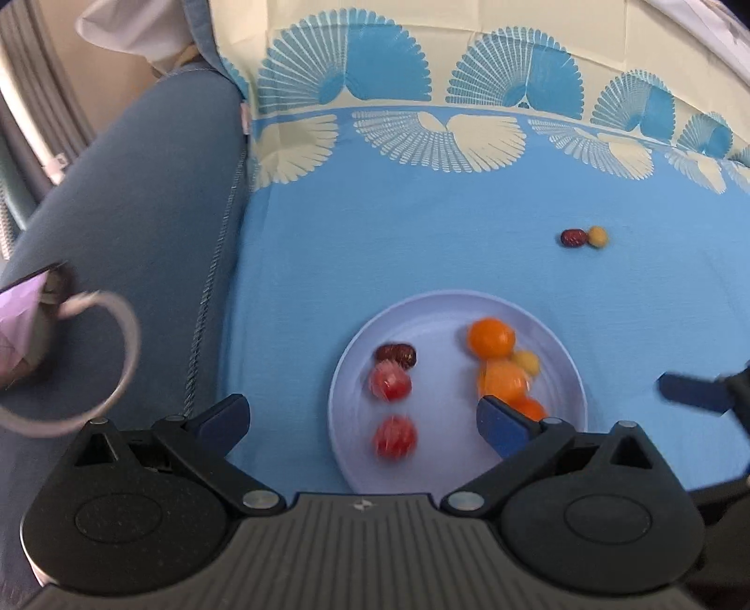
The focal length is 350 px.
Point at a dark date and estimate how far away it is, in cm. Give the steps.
Pixel: (402, 354)
Edges: (378, 348), (416, 359)
Apparent size = sqrt((416 - 378)^2 + (359 - 348)^2) = 40 px
Physical size: about 3.2 cm
Depth = focal length * physical size / apparent size = 350 * 3.2 / 40 = 28.0 cm
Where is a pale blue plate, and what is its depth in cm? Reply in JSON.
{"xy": [451, 454], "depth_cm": 23.7}
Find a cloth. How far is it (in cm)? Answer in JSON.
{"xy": [144, 217], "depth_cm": 22.7}
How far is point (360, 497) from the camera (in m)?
0.062
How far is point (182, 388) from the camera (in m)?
0.224
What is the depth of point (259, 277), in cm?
33.7
